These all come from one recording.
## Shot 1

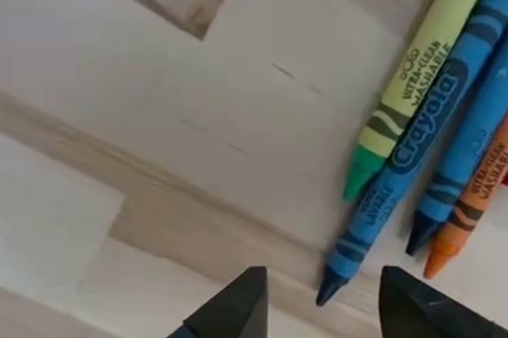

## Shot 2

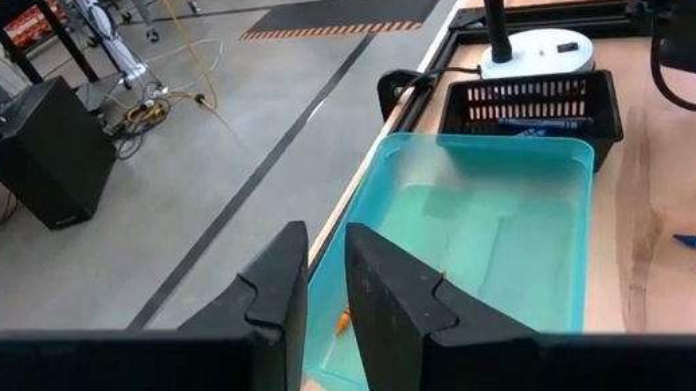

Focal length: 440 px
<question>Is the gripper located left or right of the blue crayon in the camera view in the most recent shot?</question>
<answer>Left</answer>
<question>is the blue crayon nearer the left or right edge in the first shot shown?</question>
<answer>Right</answer>
